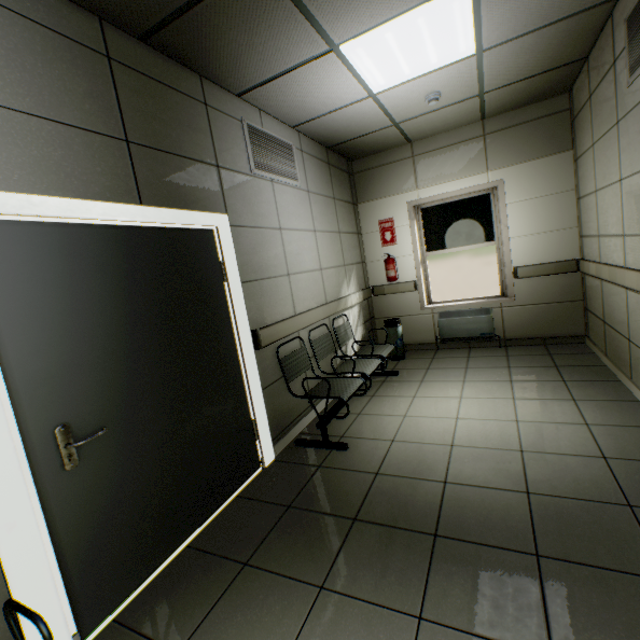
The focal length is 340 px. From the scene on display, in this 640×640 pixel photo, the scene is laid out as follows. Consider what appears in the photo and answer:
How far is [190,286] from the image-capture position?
245 centimetres

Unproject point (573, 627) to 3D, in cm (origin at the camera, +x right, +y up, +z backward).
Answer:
(104, -127, -145)

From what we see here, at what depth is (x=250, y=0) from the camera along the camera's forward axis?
6.77 ft

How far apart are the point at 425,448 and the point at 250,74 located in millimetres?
3437

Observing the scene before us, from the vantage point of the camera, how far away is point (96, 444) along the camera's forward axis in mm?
1808

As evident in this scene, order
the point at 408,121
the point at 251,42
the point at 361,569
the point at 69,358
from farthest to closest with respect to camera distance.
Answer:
the point at 408,121
the point at 251,42
the point at 361,569
the point at 69,358

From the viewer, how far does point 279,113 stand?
141 inches

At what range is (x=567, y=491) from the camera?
7.20 ft

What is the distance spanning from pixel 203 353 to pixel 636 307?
3.65 meters

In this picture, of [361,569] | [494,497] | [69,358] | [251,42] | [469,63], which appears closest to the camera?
[69,358]

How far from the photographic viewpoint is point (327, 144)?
15.5 ft

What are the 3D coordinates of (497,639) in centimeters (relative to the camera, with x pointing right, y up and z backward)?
(73, -132, -145)

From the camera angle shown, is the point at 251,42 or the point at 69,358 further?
the point at 251,42

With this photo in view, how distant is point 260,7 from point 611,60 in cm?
303

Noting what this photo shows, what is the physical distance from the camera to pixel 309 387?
3894 mm

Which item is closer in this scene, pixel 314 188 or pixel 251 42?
pixel 251 42

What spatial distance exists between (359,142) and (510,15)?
95.1 inches

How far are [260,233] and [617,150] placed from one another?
3277mm

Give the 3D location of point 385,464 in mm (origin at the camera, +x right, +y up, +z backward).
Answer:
(521, -1159, -2788)

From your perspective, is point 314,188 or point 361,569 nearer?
point 361,569

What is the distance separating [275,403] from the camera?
10.8 feet

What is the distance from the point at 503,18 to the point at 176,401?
376 cm

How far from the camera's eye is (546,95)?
434 cm
